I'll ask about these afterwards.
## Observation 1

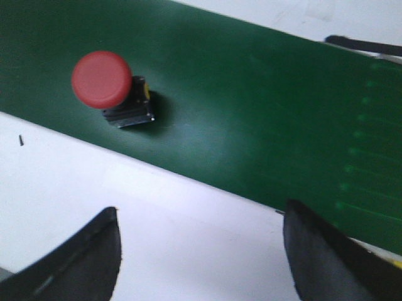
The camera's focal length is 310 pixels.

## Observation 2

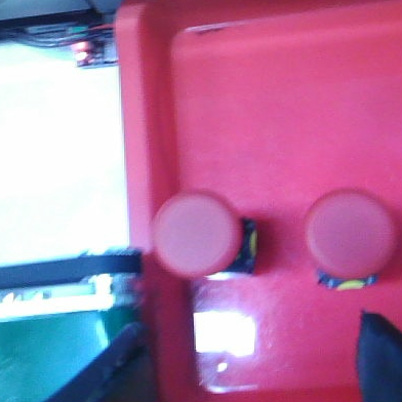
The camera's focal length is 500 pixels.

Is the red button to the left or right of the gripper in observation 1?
left
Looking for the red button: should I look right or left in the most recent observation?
right
